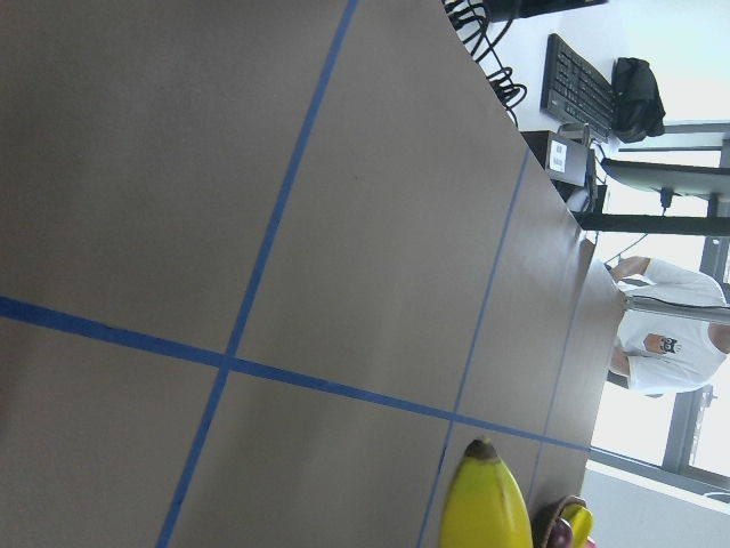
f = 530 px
- which is nearer, the spot at pixel 445,152 or the spot at pixel 235,190
- The spot at pixel 235,190
- How far is the spot at pixel 445,152 located from the spot at pixel 99,424? A rough figure will do.
- Roughly 44 cm
- Tell me how far into the scene the spot at pixel 29,73 sits, measured from the camera. A rough figure will do.
- Roughly 27 cm
- Report the depth value at the spot at pixel 81,307. A rough figure will do.
- Roughly 31 cm
- how far away is the spot at pixel 89,251 from the camera in this shot
A rough figure will do.
- Roughly 31 cm
- Estimate the camera's range to the spot at pixel 443,33. A rough figure will do.
- Roughly 57 cm
- What's the camera depth reading for the spot at pixel 99,424? A rough figure will do.
- Roughly 33 cm
